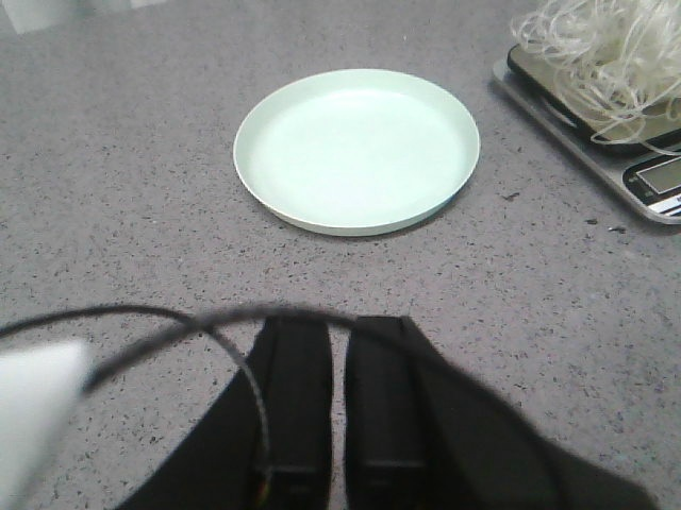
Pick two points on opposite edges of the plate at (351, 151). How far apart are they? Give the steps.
Actual size ≈ 18.1 cm
Edges: (233, 152), (478, 152)
Size in the image = 478 - 233 = 245 px
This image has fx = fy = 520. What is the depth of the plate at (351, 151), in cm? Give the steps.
Depth = focal length × actual size / size in the image = 520 × 18.1 / 245 = 38.4 cm
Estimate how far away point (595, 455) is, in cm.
25.3
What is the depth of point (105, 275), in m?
0.35
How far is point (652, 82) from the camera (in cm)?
34.1
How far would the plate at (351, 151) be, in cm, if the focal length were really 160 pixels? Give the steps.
Depth = focal length × actual size / size in the image = 160 × 18.1 / 245 = 11.8 cm
